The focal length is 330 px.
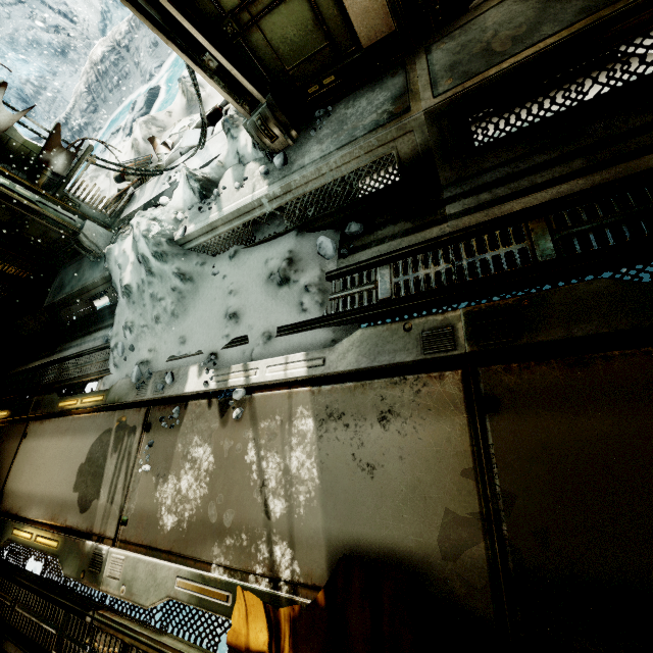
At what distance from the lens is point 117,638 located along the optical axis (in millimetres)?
2840

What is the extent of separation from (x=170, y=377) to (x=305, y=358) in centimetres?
187

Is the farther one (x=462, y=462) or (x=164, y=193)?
(x=164, y=193)

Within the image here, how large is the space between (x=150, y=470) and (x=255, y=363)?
170cm

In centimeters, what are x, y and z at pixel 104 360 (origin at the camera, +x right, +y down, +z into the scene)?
(-336, 52, 494)

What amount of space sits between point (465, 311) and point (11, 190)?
6.04 metres

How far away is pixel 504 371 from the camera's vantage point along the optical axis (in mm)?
2021

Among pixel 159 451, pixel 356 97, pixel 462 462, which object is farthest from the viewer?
pixel 159 451

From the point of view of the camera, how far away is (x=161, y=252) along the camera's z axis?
4.15 meters

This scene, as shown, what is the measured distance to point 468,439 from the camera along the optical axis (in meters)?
1.99

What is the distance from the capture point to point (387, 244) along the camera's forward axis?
2.88 meters

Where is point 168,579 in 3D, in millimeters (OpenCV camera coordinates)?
(-1335, 2139, 2766)

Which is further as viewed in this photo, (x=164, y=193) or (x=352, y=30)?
(x=164, y=193)

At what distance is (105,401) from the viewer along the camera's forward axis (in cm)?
443

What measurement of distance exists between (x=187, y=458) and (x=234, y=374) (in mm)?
949

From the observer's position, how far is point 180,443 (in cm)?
338

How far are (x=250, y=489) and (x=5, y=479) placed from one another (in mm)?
5425

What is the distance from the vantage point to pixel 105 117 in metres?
15.4

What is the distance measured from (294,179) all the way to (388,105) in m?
1.05

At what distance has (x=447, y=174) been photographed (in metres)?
2.71

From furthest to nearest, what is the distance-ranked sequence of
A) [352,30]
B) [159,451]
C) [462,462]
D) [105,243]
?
1. [105,243]
2. [159,451]
3. [352,30]
4. [462,462]

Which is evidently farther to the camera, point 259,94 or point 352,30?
point 259,94

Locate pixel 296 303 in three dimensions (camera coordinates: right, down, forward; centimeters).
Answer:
(-29, -22, 315)
